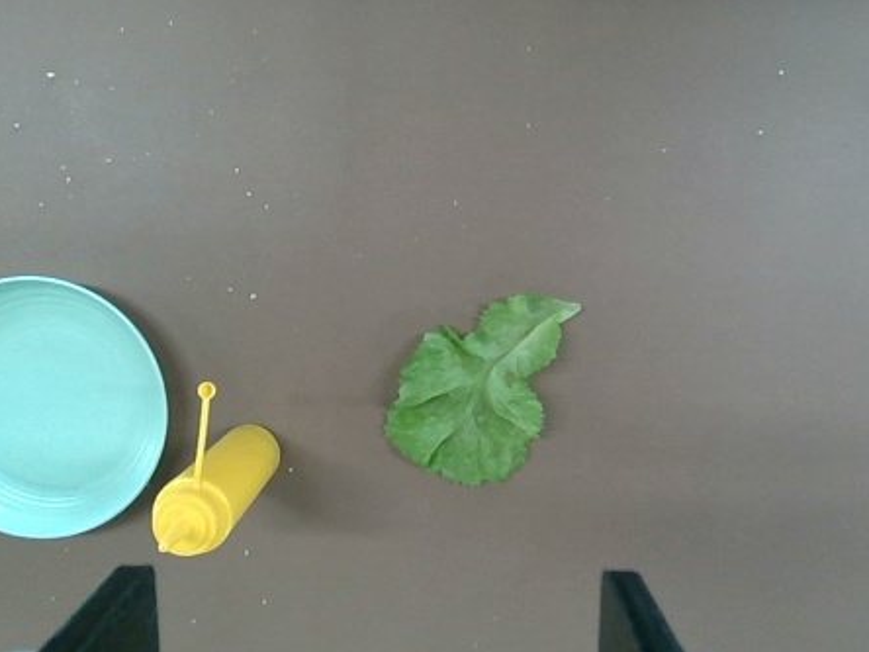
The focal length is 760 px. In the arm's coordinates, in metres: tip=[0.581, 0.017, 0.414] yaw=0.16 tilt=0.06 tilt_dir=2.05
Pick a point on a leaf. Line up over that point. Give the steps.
Leaf: pixel (466, 416)
Spot straight below the gripper: (427, 361)
Gap right in the picture ≈ 0.030 m
Gap up in the picture ≈ -0.042 m
Picture right, in the arm's axes = (cos(yaw), sin(yaw)) = (cos(0.16), sin(0.16)) = (0.987, 0.159)
Picture up, in the arm's axes = (-sin(yaw), cos(yaw)) = (-0.159, 0.987)
Move = gap right × picture right + gap up × picture up = 0.030 × (0.987, 0.159) + (-0.042) × (-0.159, 0.987) = (0.036, -0.037) m
Goal = tip + move = (0.581, 0.017) + (0.036, -0.037) = (0.617, -0.020) m
Length of the move = √(0.036² + (-0.037)²) = 0.052 m
Lined up already (within 0.02 m)? 0.052 ≥ 0.02, so no
